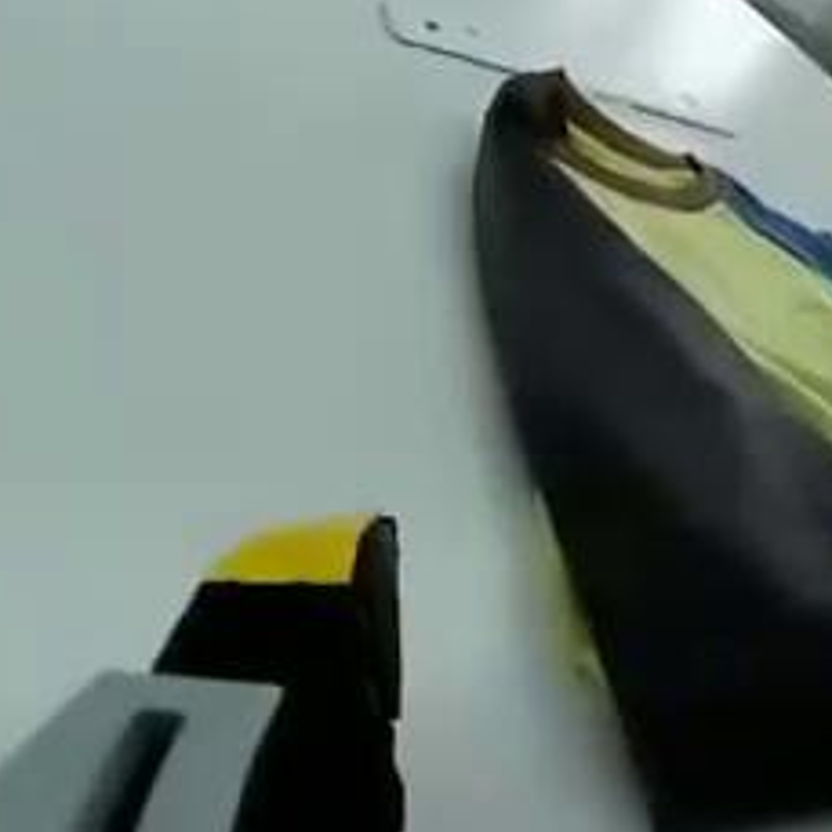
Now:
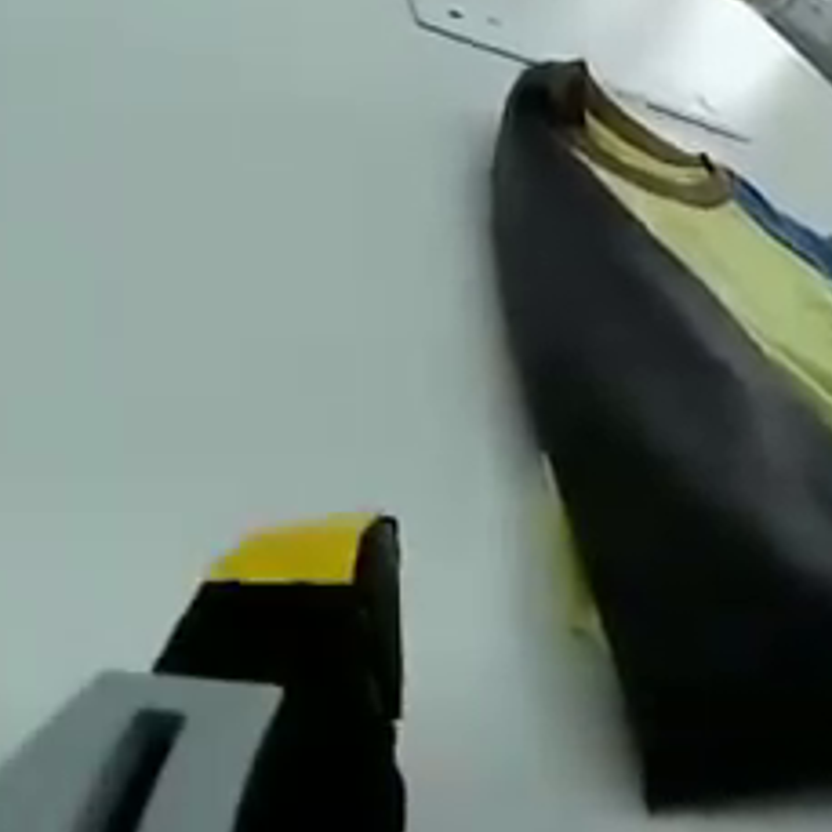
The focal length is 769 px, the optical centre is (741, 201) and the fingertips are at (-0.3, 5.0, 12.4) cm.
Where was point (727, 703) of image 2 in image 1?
[722, 723]
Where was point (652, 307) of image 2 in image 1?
[638, 324]
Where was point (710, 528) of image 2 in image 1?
[700, 550]
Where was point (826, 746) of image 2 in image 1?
[828, 771]
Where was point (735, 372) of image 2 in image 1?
[726, 388]
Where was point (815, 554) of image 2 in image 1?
[810, 574]
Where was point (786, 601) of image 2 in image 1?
[781, 624]
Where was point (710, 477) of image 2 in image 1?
[699, 497]
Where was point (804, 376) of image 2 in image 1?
[798, 384]
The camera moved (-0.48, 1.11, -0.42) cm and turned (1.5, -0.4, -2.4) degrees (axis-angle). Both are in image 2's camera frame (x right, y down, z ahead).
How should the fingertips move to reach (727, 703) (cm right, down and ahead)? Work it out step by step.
Same point in image 1: (722, 723)
Lens distortion: too large to triangulate
Depth ≈ 14.9 cm
Right of the camera ≈ -0.3 cm
Down from the camera ≈ 11.5 cm
Offset = (right, down, depth) − fingertips = (-0.3, 11.5, 14.9) − (-0.3, 5.0, 12.4) = (0.0, 6.5, 2.5) cm
Between the fingers? no
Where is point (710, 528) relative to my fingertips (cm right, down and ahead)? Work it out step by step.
Same point in image 1: (700, 550)
Lens distortion: too large to triangulate
Depth ≈ 18.2 cm
Right of the camera ≈ -0.8 cm
Down from the camera ≈ 8.3 cm
Offset = (right, down, depth) − fingertips = (-0.8, 8.3, 18.2) − (-0.3, 5.0, 12.4) = (-0.5, 3.3, 5.8) cm
Between the fingers? no
